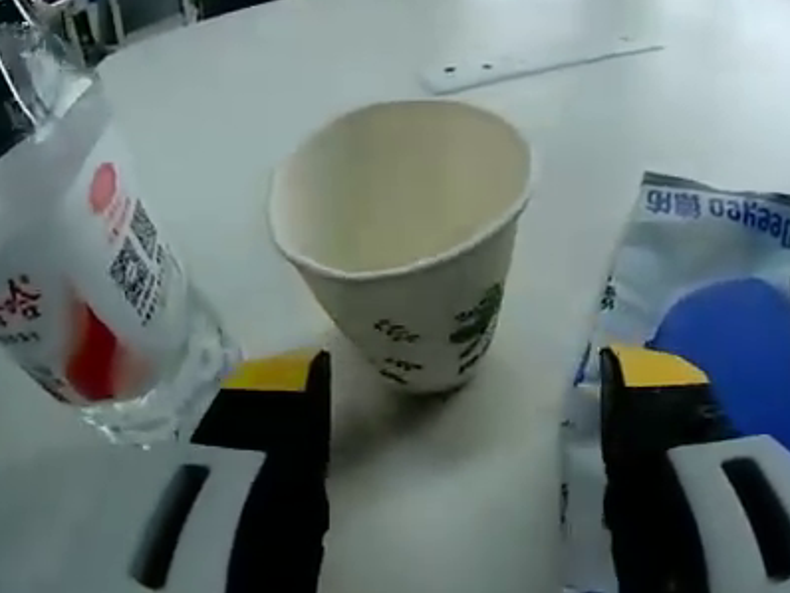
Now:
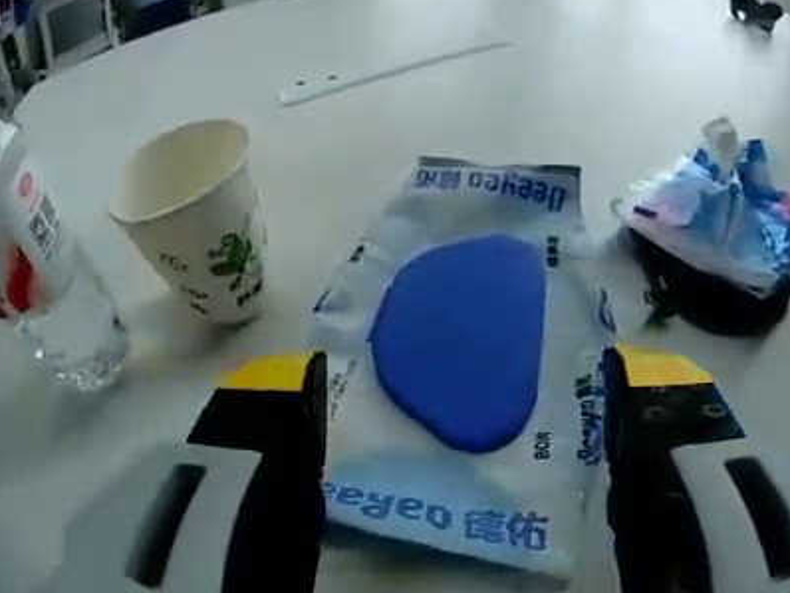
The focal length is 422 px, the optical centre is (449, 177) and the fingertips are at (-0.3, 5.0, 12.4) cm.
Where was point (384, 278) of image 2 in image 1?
[646, 331]
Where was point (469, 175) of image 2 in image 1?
[709, 201]
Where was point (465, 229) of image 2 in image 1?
[717, 267]
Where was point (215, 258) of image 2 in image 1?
[463, 322]
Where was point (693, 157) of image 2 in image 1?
out of view
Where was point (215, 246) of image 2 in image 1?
[470, 306]
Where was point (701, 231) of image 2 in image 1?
out of view
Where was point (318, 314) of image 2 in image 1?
[582, 385]
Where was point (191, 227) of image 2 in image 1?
[445, 282]
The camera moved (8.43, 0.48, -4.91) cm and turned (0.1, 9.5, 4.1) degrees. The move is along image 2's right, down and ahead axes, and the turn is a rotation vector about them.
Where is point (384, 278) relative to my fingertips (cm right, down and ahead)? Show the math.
Same point in image 1: (646, 331)
Lens distortion: too large to triangulate
Estimated depth ≈ 19.6 cm
Right of the camera = (x - centre x) × depth / focal length = (384 - 449) × 19.6 / 422 = -3.0 cm
Down from the camera = (y - centre y) × depth / focal length = (278 - 177) × 19.6 / 422 = 4.7 cm
From the fingertips = (right, down, depth) - fingertips = (-3.0, 4.7, 19.6) - (-0.3, 5.0, 12.4) = (-2.7, -0.3, 7.2) cm
Would the fingertips close on that exact spot? no
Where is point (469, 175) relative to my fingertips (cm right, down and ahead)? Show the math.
Same point in image 1: (709, 201)
Lens distortion: too large to triangulate
Estimated depth ≈ 24.7 cm
Right of the camera = (x - centre x) × depth / focal length = (469 - 449) × 24.7 / 422 = 1.2 cm
Down from the camera = (y - centre y) × depth / focal length = (175 - 177) × 24.7 / 422 = -0.1 cm
From the fingertips = (right, down, depth) - fingertips = (1.2, -0.1, 24.7) - (-0.3, 5.0, 12.4) = (1.5, -5.1, 12.3) cm
Would the fingertips close on that exact spot? no
